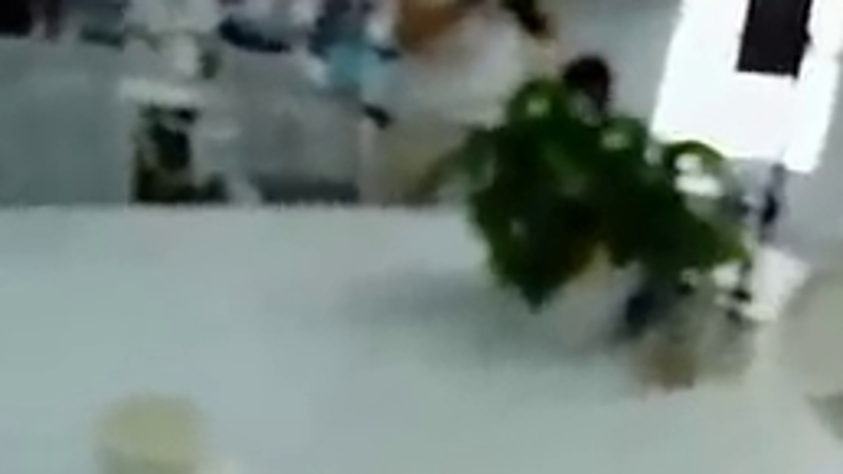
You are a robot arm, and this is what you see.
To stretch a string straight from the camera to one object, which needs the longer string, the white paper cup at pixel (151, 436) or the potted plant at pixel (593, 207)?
The potted plant

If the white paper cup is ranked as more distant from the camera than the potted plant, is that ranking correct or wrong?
Wrong

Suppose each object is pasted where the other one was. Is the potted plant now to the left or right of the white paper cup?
Left

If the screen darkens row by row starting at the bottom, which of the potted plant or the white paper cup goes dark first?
The white paper cup

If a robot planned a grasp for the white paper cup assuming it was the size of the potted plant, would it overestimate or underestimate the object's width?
Overestimate

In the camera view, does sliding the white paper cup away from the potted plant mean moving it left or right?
Left

